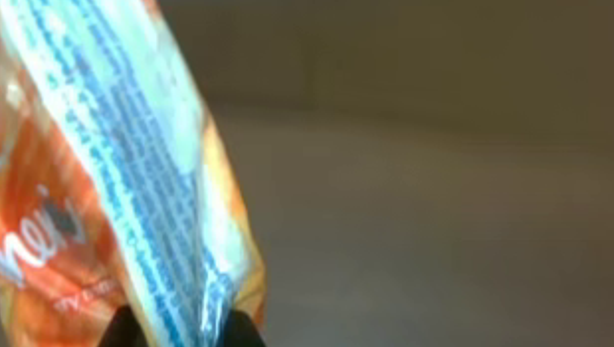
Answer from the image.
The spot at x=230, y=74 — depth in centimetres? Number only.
47.8
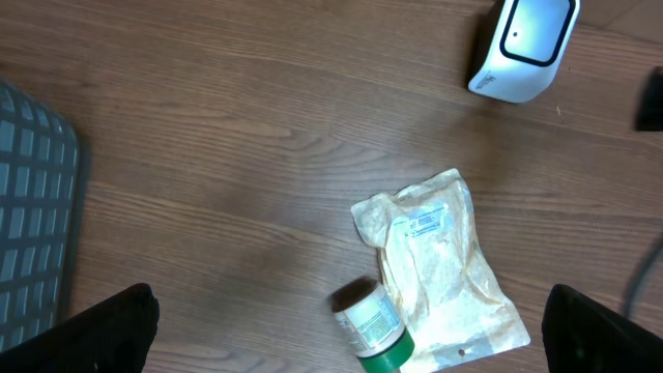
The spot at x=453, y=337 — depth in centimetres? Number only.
40.9
